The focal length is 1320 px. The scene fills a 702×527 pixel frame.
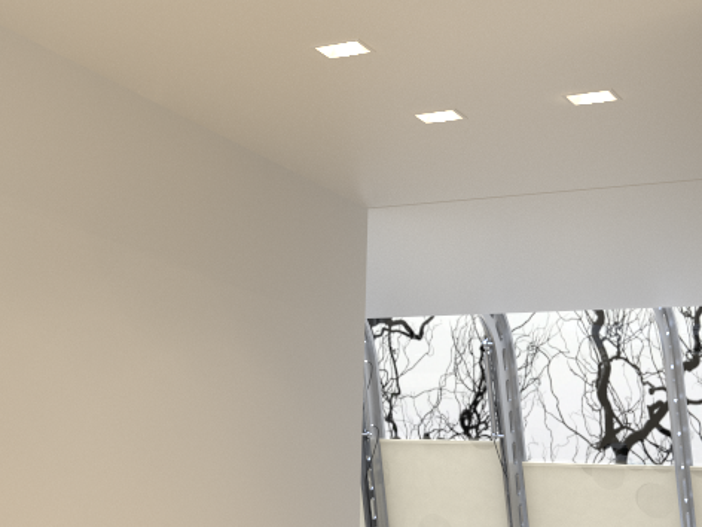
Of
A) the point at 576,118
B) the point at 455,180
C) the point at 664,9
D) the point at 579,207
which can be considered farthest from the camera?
the point at 579,207

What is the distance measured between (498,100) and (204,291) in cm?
167

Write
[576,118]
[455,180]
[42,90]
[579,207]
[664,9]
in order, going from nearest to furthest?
[664,9]
[42,90]
[576,118]
[455,180]
[579,207]

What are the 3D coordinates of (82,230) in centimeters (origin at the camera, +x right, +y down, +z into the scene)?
(-114, -14, 554)

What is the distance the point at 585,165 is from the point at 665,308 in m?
5.41

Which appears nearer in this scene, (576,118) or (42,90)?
(42,90)

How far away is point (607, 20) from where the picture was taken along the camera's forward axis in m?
4.98

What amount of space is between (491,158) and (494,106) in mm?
869

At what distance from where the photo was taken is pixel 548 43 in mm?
5237

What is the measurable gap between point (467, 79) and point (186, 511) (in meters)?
2.35

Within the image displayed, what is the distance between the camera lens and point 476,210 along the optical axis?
26.2 feet

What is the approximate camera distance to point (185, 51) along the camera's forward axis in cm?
540

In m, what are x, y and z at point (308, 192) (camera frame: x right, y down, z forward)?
(-0.24, -0.40, 7.38)

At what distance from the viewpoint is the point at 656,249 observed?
8898 millimetres

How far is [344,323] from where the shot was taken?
7672 mm

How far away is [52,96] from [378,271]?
4879mm

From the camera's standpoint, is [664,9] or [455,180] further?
[455,180]

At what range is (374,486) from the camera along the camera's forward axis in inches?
531

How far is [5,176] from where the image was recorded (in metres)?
5.12

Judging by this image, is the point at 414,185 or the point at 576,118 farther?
the point at 414,185

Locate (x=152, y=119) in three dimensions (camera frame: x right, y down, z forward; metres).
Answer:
(-0.92, -0.67, 6.05)

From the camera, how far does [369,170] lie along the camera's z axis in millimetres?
7170

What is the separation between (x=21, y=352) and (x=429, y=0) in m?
2.09
